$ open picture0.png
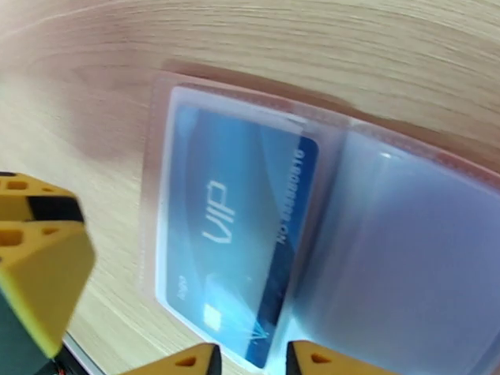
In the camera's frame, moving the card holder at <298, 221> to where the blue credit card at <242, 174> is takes 0.6 inches left, 0.5 inches up and 0.3 inches forward.
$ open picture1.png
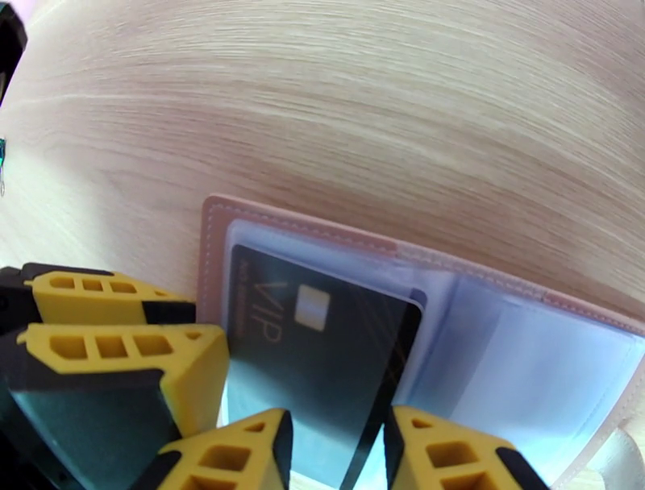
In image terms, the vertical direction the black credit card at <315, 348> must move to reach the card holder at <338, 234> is up.
